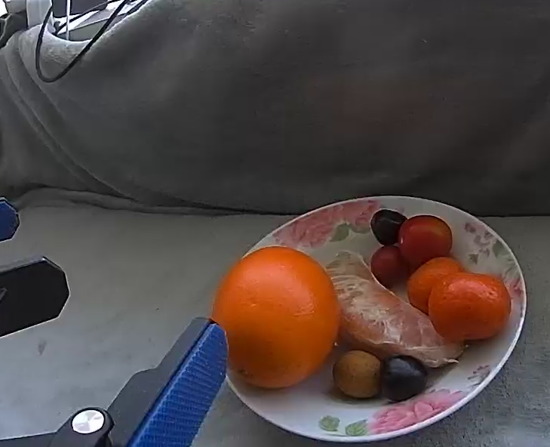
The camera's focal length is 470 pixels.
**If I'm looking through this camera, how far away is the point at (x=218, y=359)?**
118mm.

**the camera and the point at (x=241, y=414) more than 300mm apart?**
No.

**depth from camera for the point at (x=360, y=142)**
325mm.

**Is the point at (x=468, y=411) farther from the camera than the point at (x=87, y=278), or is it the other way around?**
The point at (x=87, y=278).

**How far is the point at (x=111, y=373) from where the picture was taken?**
299mm.

